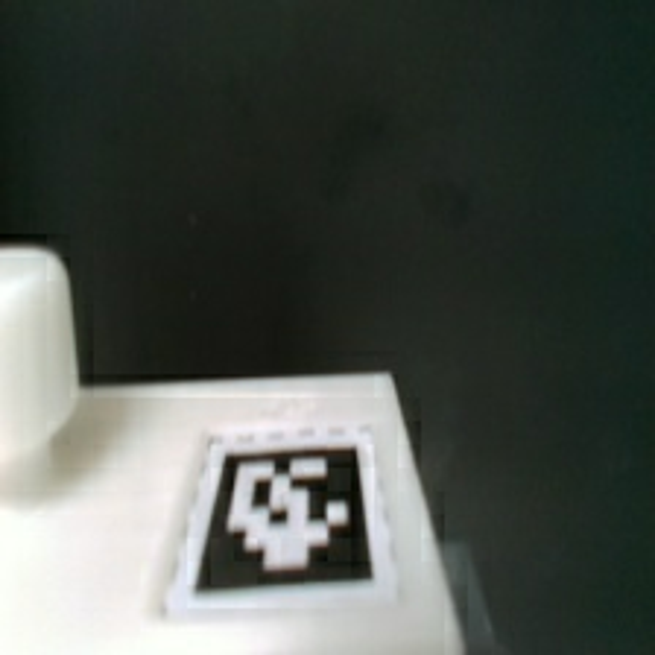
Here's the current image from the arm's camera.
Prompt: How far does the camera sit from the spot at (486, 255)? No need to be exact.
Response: 14 cm

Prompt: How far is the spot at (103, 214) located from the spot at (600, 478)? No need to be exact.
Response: 16 cm

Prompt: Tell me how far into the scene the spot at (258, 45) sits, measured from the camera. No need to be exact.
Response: 12 cm

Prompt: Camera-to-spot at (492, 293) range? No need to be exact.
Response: 14 cm

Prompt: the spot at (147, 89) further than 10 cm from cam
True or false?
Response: true

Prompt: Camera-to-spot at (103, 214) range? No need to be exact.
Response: 13 cm

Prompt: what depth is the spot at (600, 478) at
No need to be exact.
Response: 15 cm

